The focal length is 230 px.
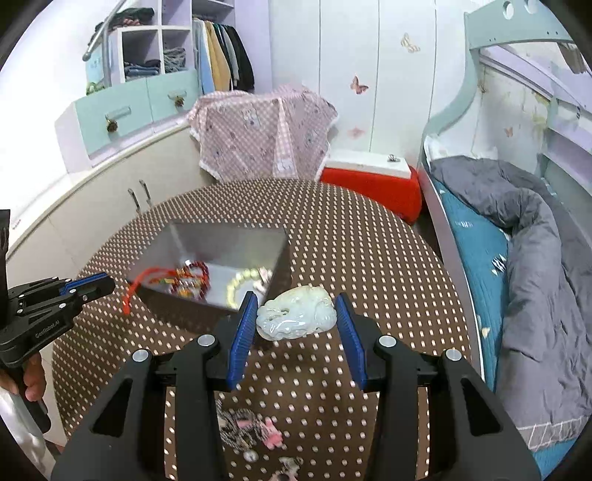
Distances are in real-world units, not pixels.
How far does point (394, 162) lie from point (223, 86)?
3.820 ft

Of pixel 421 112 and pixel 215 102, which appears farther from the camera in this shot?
pixel 421 112

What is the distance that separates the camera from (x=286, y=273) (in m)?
0.213

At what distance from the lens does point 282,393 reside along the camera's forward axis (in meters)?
0.157

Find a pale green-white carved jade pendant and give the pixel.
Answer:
(296, 313)

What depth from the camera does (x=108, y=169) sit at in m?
0.580

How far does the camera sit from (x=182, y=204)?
0.397 metres

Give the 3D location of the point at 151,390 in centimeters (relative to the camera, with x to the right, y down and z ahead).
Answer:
(-4.6, 4.8, 5.1)

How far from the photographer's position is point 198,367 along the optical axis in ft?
0.199

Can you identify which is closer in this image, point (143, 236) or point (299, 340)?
point (299, 340)

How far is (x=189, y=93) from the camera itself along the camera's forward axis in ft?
3.035

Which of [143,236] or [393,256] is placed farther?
[143,236]

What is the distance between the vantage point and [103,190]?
0.577m

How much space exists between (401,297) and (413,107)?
1.523m

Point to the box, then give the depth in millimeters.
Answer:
(237, 244), 235 millimeters

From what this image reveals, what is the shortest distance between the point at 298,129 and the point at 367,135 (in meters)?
0.690

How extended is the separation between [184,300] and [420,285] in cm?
24.2

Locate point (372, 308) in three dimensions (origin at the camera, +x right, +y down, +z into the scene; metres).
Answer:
(0.079, 0.068, 0.216)

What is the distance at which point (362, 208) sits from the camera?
35.2 cm
